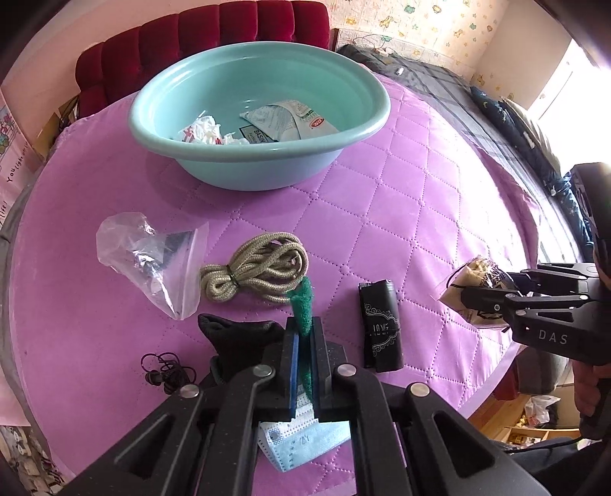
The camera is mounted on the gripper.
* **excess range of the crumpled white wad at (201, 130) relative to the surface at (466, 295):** 45mm
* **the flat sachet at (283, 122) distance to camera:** 235mm
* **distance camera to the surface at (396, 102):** 331mm
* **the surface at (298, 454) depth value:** 116mm
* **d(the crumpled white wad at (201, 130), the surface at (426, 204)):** 269mm
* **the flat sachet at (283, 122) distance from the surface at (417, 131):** 226mm
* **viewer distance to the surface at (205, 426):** 56mm
